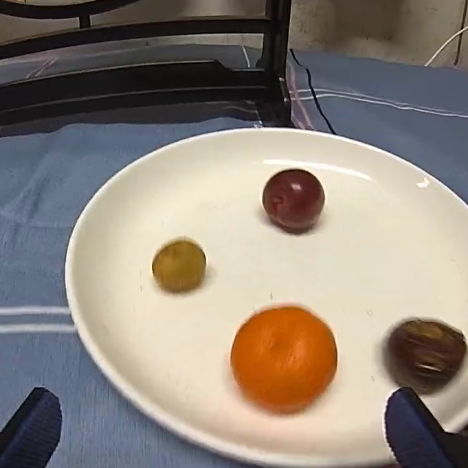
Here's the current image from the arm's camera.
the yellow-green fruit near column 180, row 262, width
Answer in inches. 1.2
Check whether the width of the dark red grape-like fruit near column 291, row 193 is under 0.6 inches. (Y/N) N
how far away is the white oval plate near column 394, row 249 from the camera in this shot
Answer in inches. 10.4
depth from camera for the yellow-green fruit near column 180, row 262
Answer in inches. 8.8
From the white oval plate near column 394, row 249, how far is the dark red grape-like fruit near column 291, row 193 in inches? 3.1
